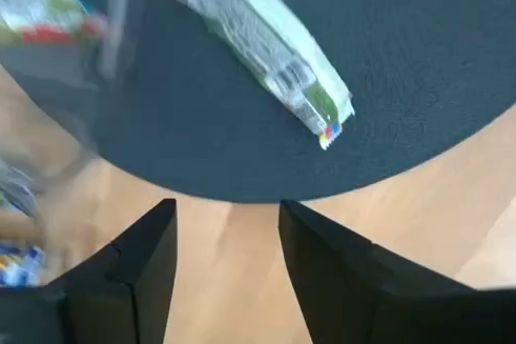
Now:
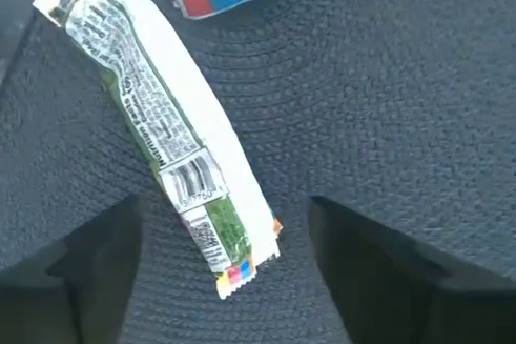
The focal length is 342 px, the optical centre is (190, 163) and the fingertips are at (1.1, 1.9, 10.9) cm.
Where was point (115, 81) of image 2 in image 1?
[220, 25]
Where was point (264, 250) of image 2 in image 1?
[345, 113]
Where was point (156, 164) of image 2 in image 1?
[260, 74]
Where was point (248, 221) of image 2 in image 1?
[333, 95]
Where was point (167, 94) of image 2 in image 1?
[264, 24]
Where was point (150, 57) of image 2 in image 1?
[248, 0]
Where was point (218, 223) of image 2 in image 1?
[314, 101]
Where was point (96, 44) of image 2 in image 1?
[206, 2]
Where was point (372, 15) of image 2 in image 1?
out of view
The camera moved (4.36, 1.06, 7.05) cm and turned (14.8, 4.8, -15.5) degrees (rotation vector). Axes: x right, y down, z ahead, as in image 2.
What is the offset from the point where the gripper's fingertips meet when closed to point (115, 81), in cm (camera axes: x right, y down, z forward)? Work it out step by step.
In image 1: (220, 25)
Lens distortion: small
Without the rotation = (220, 25) rotated by (-14.8, -4.8, 15.5) degrees = (212, 128)
Shift in x = 212 - 115 = 97 px
Pixels from centre = 212 - 190 = 22 px
Depth = (focal length * move right - pixels from centre * move ahead) / shift = (342 * 4.36 - 22 * 7.05) / 97 = (1491.12 - 155.1) / 97 = 1336.02 / 97 = 13.8 cm
Right of the camera = (x - centre x) * depth / focal length = (115 - 190) * 13.8 / 342 = -3.0 cm
Down from the camera = (y - centre y) * depth / focal length = (81 - 163) * 13.8 / 342 = -3.3 cm
Offset = (right, down, depth) - fingertips = (-3.0, -3.3, 13.8) - (1.1, 1.9, 10.9) = (-4.1, -5.2, 2.9) cm
Would the fingertips close on that exact spot? no
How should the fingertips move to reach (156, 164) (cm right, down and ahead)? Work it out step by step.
In image 1: (260, 74)
Lens distortion: small
Without the rotation = (260, 74) rotated by (-14.8, -4.8, 15.5) degrees = (238, 181)
Shift in x = 238 - 156 = 82 px
Pixels from centre = 238 - 190 = 48 px
Depth = (focal length * move right - pixels from centre * move ahead) / shift = (342 * 4.36 - 48 * 7.05) / 82 = (1491.12 - 338.4) / 82 = 1152.72 / 82 = 14.1 cm
Right of the camera = (x - centre x) * depth / focal length = (156 - 190) * 14.1 / 342 = -1.4 cm
Down from the camera = (y - centre y) * depth / focal length = (164 - 163) * 14.1 / 342 = 0.0 cm
Offset = (right, down, depth) - fingertips = (-1.4, 0.0, 14.1) - (1.1, 1.9, 10.9) = (-2.5, -1.9, 3.2) cm
Would the fingertips close on that exact spot? no
